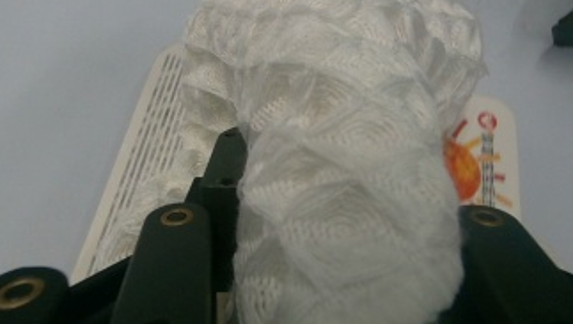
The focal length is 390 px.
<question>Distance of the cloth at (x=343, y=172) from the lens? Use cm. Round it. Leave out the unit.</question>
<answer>6</answer>
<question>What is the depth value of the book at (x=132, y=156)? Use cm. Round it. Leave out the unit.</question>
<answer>13</answer>
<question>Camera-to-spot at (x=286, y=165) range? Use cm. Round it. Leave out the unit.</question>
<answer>7</answer>
